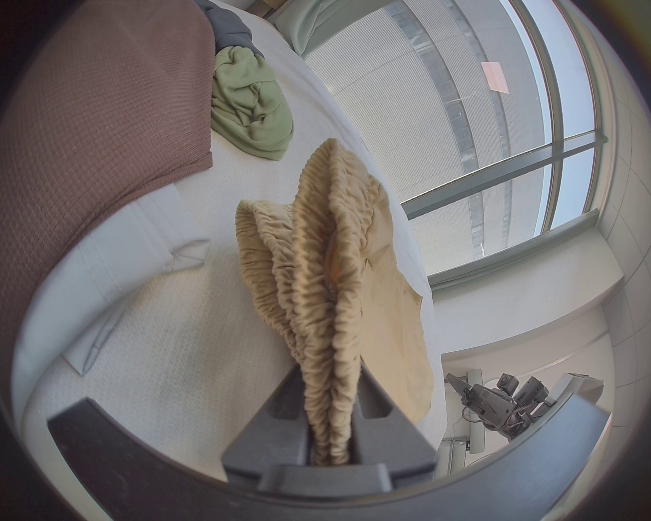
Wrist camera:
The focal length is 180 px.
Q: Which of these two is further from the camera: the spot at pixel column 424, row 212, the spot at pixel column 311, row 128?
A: the spot at pixel column 424, row 212
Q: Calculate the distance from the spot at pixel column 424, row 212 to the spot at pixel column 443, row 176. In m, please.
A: approximately 0.3 m
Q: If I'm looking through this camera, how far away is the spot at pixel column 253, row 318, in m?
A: approximately 0.1 m
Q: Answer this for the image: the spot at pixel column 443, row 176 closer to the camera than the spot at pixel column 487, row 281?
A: yes
